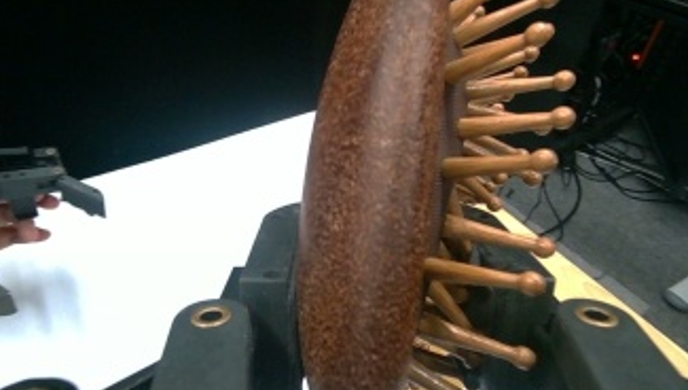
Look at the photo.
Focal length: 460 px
Input: Tell me how far into the scene the brush @ (375, 200) sits, measured from the camera. [mm] A rough figure will do. Leave out the unit.
Output: 58
Input: Which of the surface at (636, 68) or the surface at (45, 310) is the shorter distance from the camera?
Output: surface at (45, 310)
Input: How much distance separates the camera from the surface at (420, 9), in mm? A rough figure will do. Leave out the unit.
Output: 60
Input: Depth check: which is nearer the camera, the surface at (640, 276) or the surface at (149, 191)?
Output: surface at (149, 191)
Input: depth from camera for the surface at (598, 39)
[mm] A rough figure will do. Leave out the unit.
Output: 1494
Input: How far are the brush @ (375, 200) and the surface at (149, 191) from each other, in mm? A rough figure will do. Leave out the unit.
Output: 534
Input: I want to know how far the surface at (663, 378) is from the camera. [mm] A rough figure will do. Leave out the unit.
Output: 55
